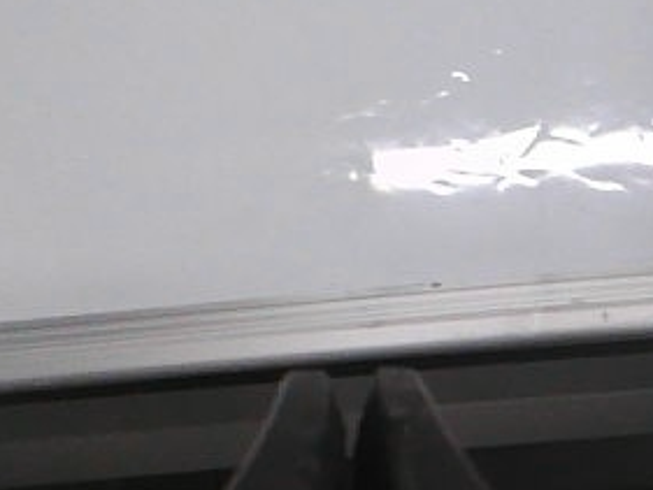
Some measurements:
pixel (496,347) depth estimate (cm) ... 33.4
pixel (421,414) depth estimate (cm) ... 10.2
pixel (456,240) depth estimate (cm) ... 33.6
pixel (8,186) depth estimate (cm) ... 33.3
